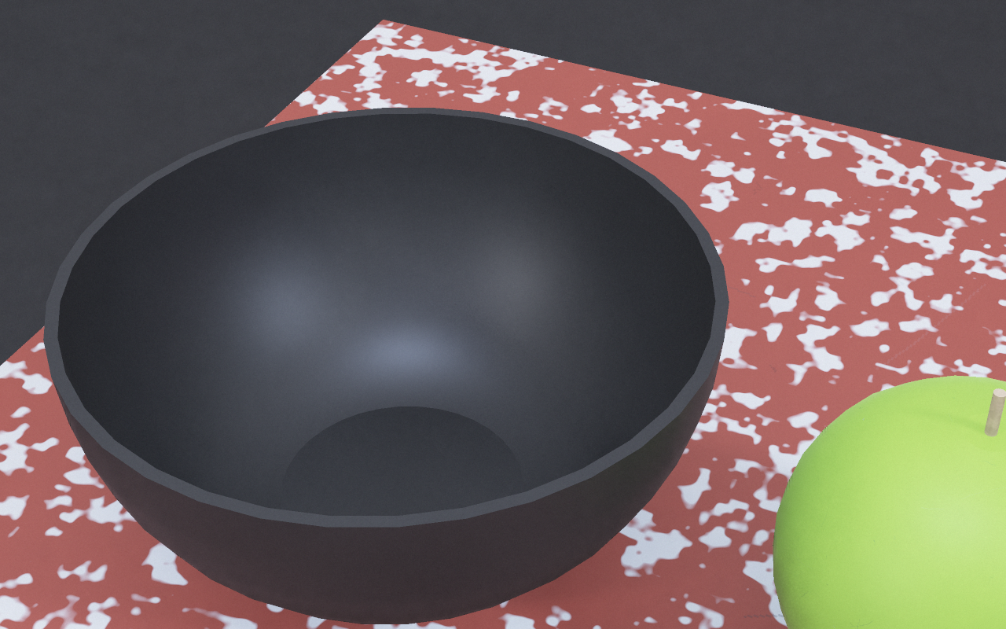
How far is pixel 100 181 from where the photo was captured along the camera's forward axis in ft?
7.274

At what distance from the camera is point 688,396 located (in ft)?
1.120

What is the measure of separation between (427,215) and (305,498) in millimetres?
84

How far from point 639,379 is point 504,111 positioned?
0.174m

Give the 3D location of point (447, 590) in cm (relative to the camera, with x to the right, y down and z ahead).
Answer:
(-1.1, 5.5, 33.3)

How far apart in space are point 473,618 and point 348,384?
82 millimetres

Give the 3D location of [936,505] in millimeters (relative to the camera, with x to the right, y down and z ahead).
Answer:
(82, 36, 316)

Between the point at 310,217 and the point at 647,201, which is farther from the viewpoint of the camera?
the point at 310,217

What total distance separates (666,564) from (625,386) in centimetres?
4.5

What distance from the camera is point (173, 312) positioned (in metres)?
0.416

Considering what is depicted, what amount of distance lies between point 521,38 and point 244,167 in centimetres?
212.1

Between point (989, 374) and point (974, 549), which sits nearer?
point (974, 549)

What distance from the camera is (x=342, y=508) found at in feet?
1.330

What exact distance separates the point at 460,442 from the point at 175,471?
2.86 inches

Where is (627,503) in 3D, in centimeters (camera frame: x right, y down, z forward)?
(2.5, 3.9, 34.1)

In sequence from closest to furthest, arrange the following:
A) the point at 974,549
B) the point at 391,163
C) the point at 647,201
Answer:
the point at 974,549 < the point at 647,201 < the point at 391,163

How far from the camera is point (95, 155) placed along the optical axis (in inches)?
89.25

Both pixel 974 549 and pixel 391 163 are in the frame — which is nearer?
pixel 974 549

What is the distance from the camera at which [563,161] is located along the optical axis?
42.2 cm

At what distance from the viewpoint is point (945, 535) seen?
31.2 centimetres

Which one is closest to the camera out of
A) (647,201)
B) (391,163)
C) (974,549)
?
(974,549)

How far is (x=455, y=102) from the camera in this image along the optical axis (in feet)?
1.841

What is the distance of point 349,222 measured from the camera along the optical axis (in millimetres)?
441
